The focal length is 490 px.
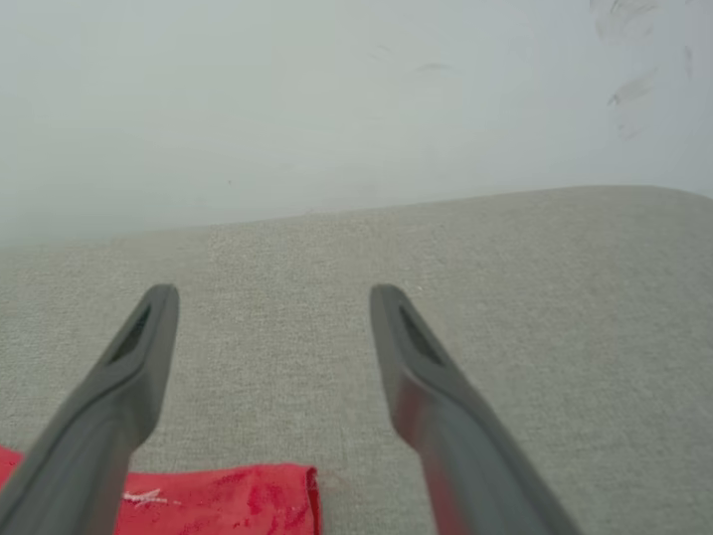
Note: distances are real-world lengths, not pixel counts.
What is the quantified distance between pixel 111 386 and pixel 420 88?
0.50 m

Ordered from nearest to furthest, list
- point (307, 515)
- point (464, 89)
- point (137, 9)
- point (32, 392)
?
point (307, 515) < point (32, 392) < point (137, 9) < point (464, 89)

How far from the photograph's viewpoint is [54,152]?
506 millimetres

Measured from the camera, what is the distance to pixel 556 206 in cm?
41.2

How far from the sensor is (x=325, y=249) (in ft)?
1.22

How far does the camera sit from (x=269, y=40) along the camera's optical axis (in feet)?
1.56

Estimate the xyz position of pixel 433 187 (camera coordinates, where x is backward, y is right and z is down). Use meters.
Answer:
(-0.589, 0.086, -0.093)

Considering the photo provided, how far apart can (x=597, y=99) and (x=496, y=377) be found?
0.41m

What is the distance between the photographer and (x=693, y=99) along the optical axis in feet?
1.84

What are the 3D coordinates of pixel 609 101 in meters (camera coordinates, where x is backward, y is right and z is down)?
(-0.553, 0.259, -0.172)

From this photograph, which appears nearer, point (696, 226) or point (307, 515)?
point (307, 515)

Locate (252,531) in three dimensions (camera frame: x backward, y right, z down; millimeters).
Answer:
(-190, -42, 107)

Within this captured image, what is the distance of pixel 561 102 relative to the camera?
548mm

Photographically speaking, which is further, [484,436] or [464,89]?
[464,89]

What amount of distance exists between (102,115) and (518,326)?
45.9 centimetres

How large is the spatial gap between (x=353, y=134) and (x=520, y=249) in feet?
0.83

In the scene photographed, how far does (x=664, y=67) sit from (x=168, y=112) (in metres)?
0.51

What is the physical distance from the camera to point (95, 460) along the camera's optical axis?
0.06 meters

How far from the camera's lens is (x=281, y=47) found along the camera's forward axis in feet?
1.58

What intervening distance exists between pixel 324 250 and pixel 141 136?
11.32 inches

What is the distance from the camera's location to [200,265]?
1.173 feet

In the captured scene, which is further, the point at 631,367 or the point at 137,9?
the point at 137,9

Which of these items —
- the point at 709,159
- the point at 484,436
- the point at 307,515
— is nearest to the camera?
the point at 484,436
